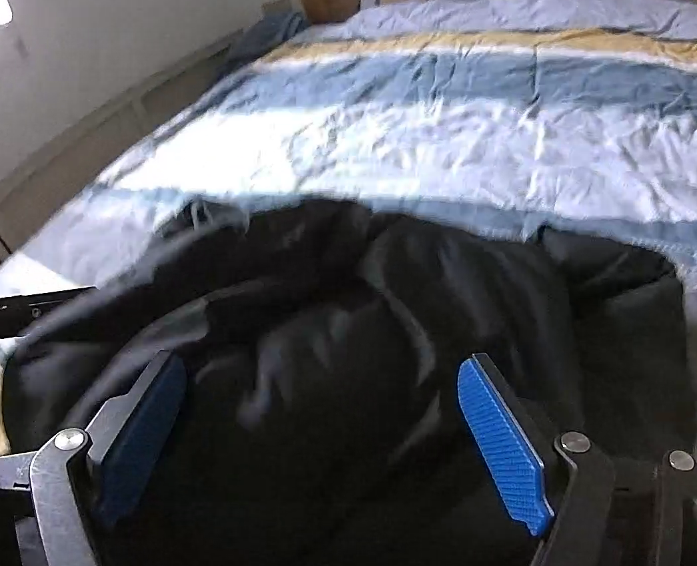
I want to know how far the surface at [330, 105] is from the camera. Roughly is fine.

79 centimetres

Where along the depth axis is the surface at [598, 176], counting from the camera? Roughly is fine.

42 centimetres

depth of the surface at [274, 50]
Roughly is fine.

130 centimetres

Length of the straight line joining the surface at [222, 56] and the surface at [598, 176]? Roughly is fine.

187 centimetres

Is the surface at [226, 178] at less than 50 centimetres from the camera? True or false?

false

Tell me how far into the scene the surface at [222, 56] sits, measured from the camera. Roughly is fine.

172 centimetres

